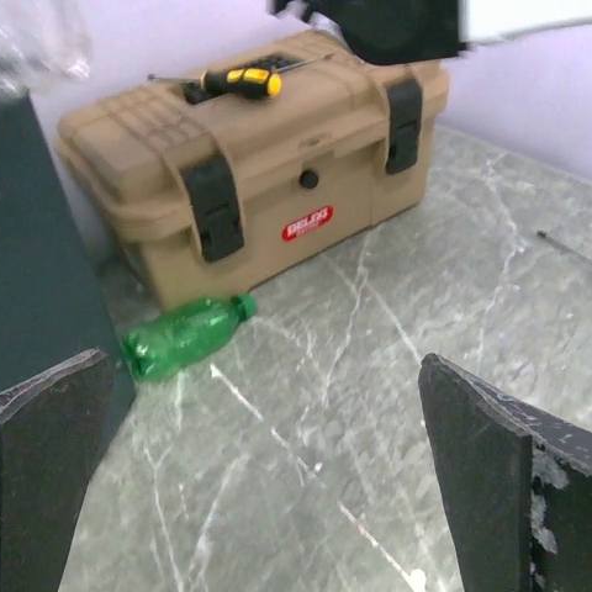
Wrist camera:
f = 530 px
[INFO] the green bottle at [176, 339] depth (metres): 0.57
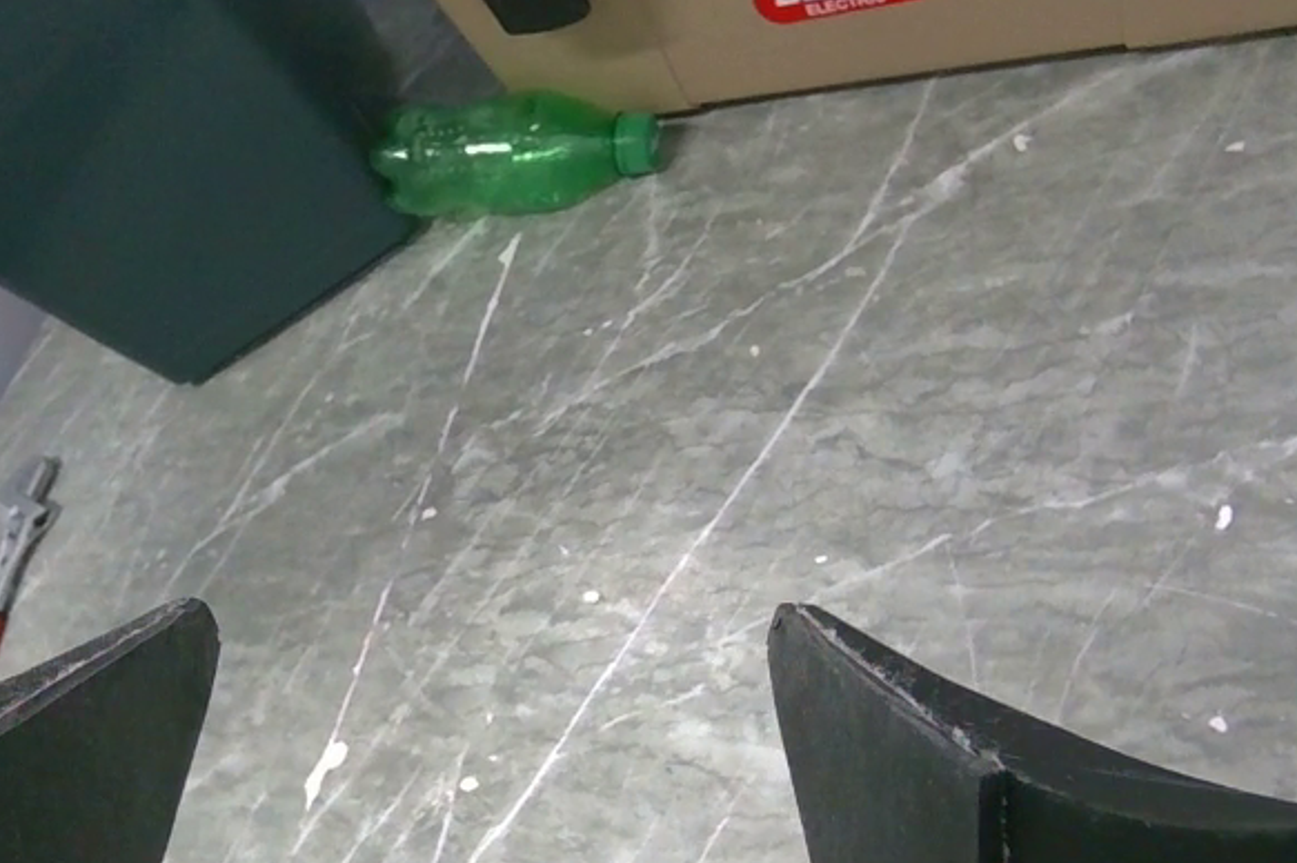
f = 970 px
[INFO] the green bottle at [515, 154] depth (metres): 0.52
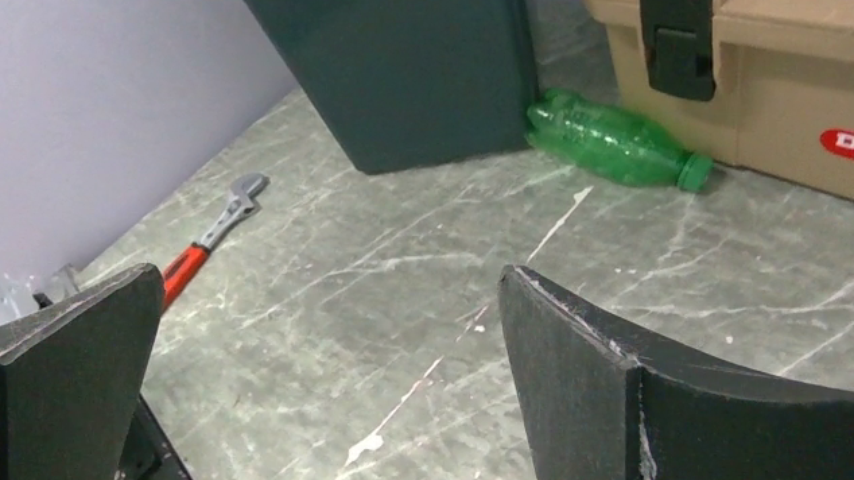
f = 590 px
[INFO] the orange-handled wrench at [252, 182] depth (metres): 0.75
